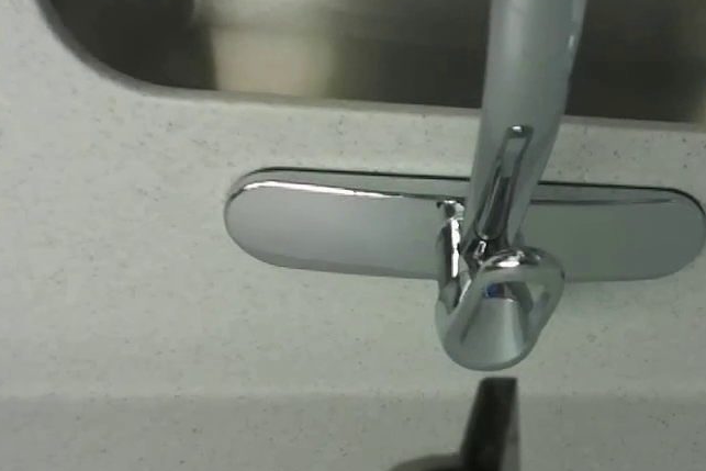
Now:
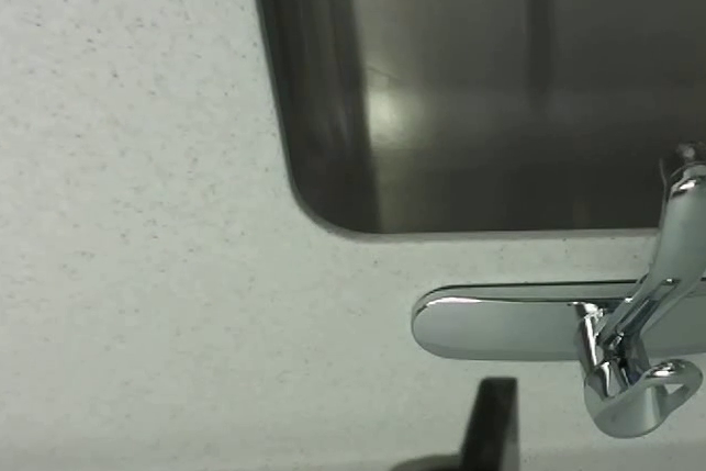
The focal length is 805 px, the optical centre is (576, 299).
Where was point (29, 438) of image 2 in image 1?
out of view
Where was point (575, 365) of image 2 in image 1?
[436, 283]
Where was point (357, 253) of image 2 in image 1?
[143, 109]
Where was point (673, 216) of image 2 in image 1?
[507, 3]
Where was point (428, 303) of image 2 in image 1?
[245, 188]
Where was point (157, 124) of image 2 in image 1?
out of view
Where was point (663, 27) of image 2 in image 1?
out of view
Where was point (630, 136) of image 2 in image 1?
hidden
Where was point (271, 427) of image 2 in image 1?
[53, 344]
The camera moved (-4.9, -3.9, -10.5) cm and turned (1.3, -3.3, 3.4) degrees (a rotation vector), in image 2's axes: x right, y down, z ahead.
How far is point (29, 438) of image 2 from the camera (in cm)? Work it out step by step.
In image 1: out of view, so can't triangulate
Depth ≈ 55.3 cm
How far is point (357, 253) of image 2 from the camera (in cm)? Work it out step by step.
In image 1: (143, 109)
Lens distortion: small
With the camera's turn undone = (143, 109) rotated by (-1.3, 3.3, -3.4) degrees = (193, 157)
Parallax in x = 193 − 357 = -164 px
Pixels from centre = 193 − 576 = -383 px
Depth = (focal length × move right − pixels from centre × move ahead) ÷ parallax = (805 × (-4.9) − (-383) × (-10.5)) ÷ (-164) = (-3944.5 − 4021.5) ÷ (-164) = -7966 ÷ (-164) = 48.6 cm
